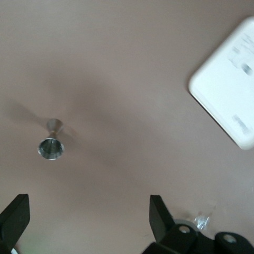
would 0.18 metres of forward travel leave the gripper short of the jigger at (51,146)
Yes

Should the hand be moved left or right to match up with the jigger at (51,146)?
left

